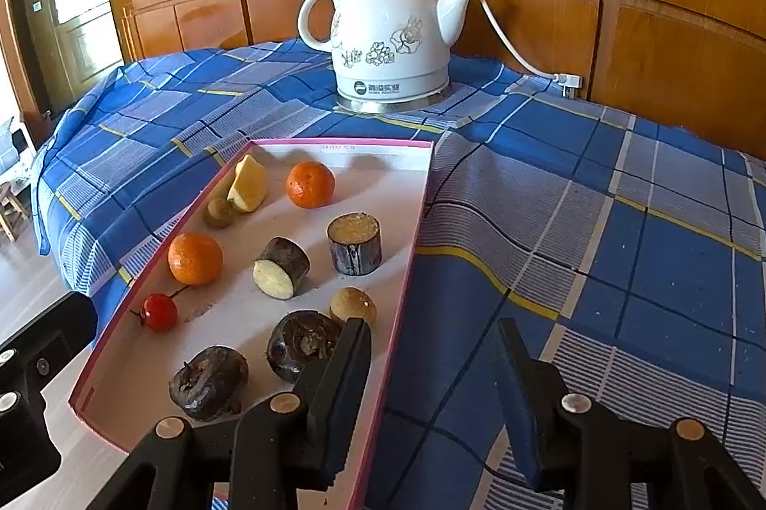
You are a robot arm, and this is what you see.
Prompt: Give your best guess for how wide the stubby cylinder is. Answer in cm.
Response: 3.3

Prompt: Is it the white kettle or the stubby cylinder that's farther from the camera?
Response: white kettle

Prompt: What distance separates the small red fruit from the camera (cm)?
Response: 21.0

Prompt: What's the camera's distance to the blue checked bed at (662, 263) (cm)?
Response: 27.1

